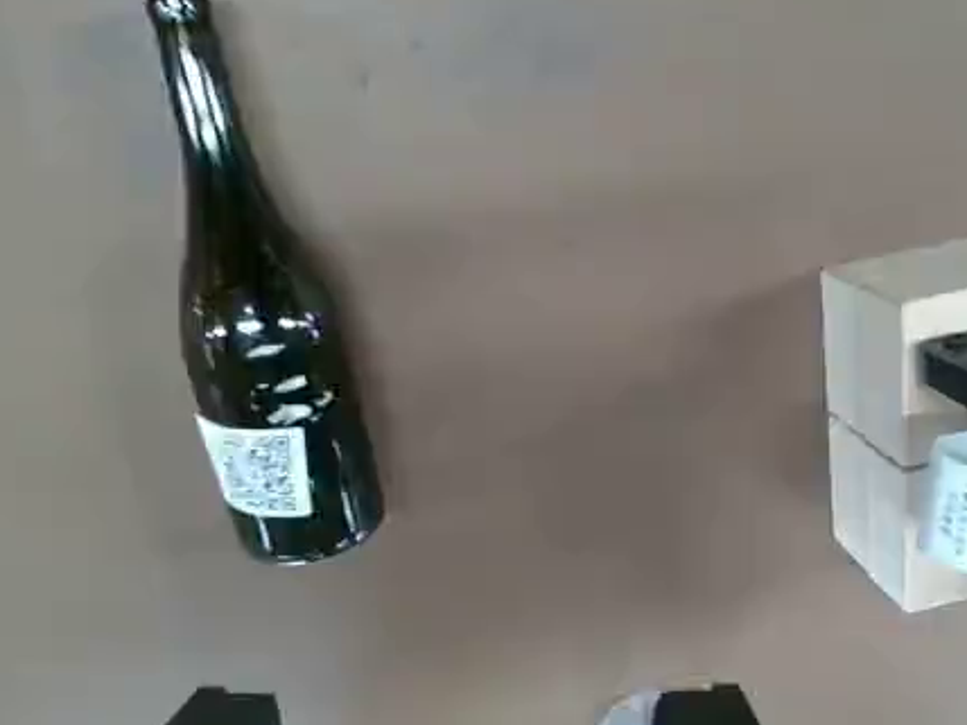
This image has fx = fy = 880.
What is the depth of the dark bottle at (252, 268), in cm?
45.0
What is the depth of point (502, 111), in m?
0.485
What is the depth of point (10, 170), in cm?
45.8
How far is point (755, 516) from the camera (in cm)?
60.4
